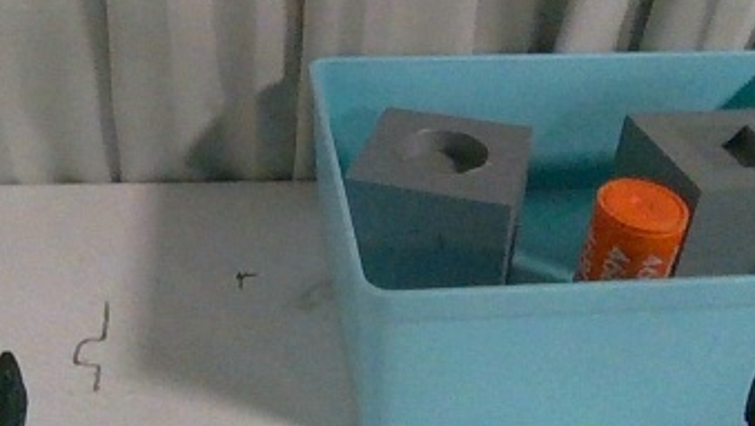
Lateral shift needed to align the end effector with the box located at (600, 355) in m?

right 0.13 m

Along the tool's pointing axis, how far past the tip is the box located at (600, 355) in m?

0.22 m

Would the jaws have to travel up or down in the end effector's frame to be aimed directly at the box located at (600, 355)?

down

